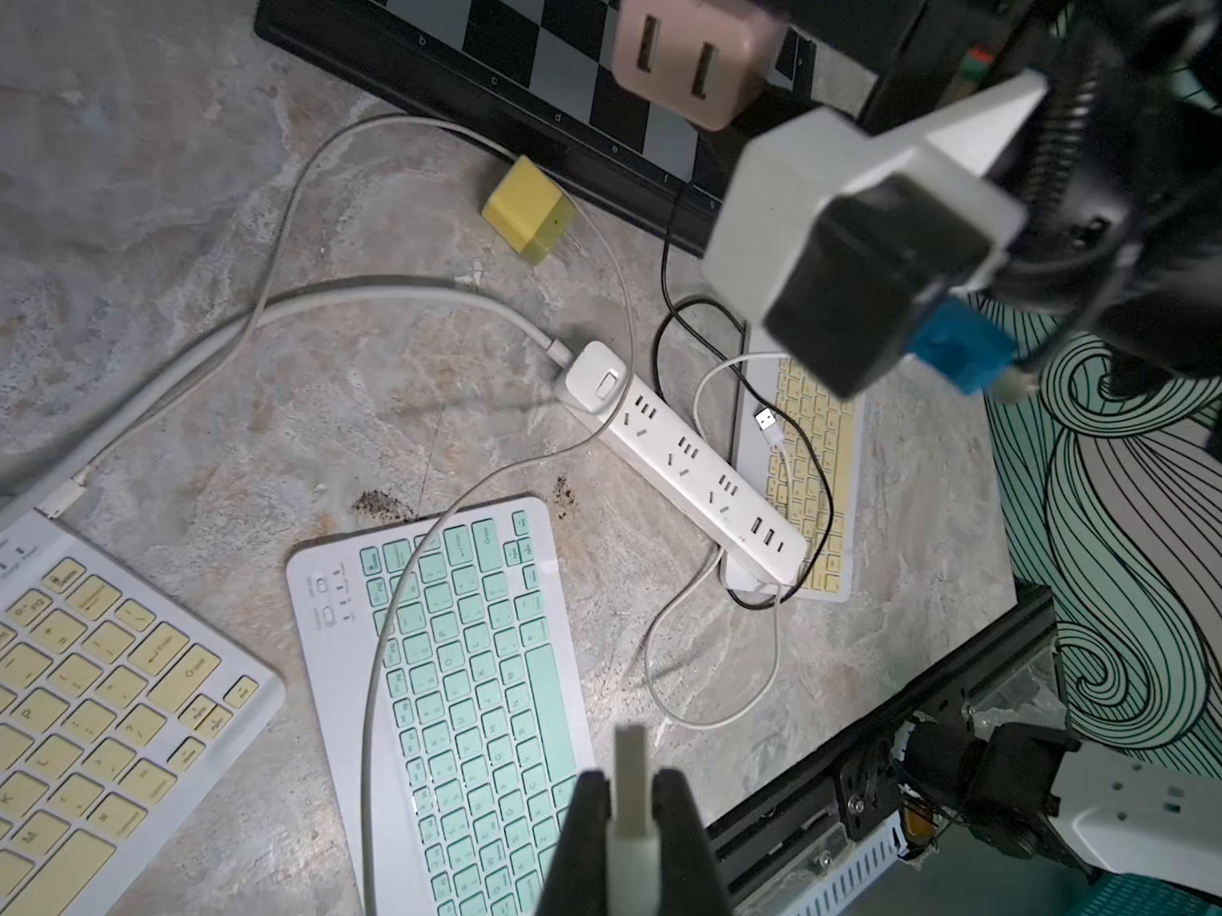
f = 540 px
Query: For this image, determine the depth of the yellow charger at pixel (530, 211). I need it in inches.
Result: 12.9 in
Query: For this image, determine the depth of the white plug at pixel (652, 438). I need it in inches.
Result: 14.3 in
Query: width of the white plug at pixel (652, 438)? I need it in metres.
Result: 0.046 m
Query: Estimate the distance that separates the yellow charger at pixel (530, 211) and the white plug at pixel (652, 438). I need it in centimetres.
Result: 15.2 cm
